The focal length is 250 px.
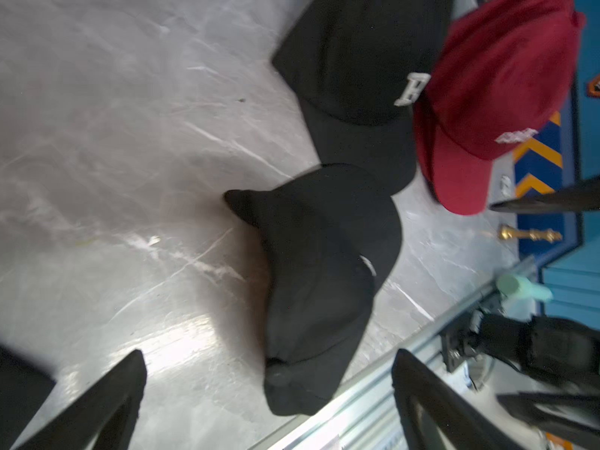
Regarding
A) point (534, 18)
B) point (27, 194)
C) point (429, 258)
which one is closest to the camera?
point (27, 194)

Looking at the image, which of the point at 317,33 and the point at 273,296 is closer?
the point at 273,296

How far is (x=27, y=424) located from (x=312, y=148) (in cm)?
28.9

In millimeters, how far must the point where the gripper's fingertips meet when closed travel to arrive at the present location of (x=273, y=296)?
46

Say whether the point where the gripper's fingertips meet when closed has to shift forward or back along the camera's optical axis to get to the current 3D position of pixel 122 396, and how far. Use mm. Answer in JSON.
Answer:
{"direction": "back", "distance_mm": 21}

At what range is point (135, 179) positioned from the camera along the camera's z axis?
0.569 ft

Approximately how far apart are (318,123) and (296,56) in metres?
0.062

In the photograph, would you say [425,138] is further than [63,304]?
Yes

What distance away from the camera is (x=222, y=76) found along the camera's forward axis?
0.210 metres

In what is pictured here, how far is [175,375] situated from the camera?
19.4 centimetres

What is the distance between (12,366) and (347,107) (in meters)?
0.314

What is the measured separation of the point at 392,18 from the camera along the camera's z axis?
0.213 m

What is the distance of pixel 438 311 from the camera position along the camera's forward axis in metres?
0.424

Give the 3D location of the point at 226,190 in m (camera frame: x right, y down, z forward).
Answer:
(-0.066, -0.028, 0.215)

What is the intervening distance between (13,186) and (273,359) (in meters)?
0.186

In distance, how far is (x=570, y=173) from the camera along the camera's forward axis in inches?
23.67

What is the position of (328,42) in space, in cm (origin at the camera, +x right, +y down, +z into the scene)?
(2.4, -15.0, 22.4)

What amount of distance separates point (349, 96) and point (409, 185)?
172mm

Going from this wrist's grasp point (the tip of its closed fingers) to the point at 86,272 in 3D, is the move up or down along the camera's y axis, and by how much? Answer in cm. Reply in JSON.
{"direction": "up", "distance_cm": 1.8}

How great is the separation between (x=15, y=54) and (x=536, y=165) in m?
0.866

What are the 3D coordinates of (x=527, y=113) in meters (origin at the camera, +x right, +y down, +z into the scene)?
(0.262, -0.123, 0.326)

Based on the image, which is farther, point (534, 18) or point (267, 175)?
point (534, 18)

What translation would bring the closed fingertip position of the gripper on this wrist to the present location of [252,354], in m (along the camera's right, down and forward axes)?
(-0.034, 0.064, 0.139)

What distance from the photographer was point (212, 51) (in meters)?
0.204

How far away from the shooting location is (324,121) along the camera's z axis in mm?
267

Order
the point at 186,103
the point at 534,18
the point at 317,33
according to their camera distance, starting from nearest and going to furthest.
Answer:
the point at 186,103 < the point at 317,33 < the point at 534,18

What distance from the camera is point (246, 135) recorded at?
22.5 cm
